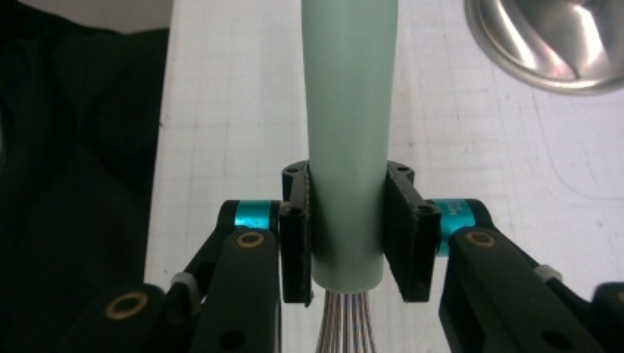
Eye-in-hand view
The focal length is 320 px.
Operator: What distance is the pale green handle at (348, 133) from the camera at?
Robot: 8.3 centimetres
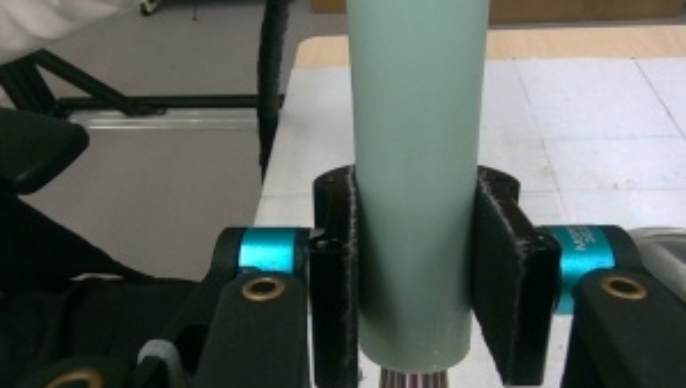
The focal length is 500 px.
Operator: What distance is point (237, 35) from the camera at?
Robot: 195.2 centimetres
